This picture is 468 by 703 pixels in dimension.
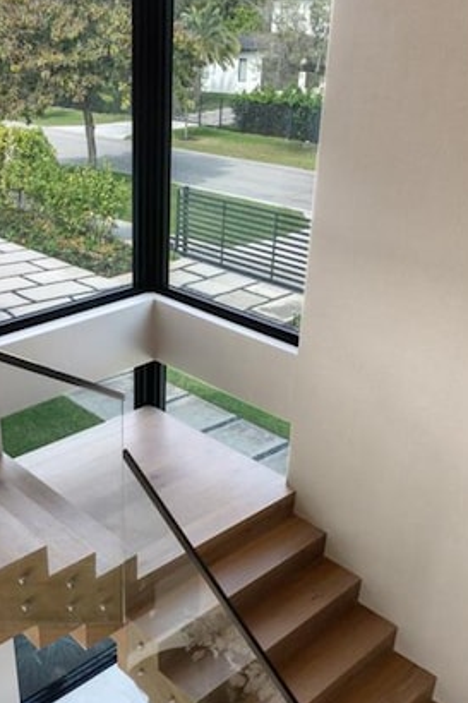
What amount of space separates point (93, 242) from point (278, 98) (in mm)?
1501

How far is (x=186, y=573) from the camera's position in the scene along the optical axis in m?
3.58

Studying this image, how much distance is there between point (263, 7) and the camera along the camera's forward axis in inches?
165

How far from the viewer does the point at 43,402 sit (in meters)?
3.84

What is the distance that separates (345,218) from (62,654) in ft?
11.9

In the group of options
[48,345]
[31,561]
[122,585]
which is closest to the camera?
[31,561]

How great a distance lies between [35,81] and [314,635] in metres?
3.49

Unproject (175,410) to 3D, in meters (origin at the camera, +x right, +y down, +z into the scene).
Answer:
(-0.45, 0.45, 5.50)

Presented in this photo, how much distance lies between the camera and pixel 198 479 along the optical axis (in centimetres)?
480

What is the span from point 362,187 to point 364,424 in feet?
4.00

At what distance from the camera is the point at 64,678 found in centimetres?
533

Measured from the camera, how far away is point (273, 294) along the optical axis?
4.69 meters

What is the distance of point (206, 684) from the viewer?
3697mm

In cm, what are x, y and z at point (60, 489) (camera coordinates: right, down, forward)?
(-93, 74, 387)

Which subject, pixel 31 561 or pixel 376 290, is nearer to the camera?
pixel 31 561

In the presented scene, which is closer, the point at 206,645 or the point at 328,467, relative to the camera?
the point at 206,645

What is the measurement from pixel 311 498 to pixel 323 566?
0.40 m

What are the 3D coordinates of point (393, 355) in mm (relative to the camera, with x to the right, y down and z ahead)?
(769, 29, 3854)

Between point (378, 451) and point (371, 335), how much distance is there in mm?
621

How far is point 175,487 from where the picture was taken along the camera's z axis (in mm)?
4690

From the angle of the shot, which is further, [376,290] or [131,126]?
[131,126]

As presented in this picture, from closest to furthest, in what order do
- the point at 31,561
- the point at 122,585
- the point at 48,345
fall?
the point at 31,561 → the point at 122,585 → the point at 48,345

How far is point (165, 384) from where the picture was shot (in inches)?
219
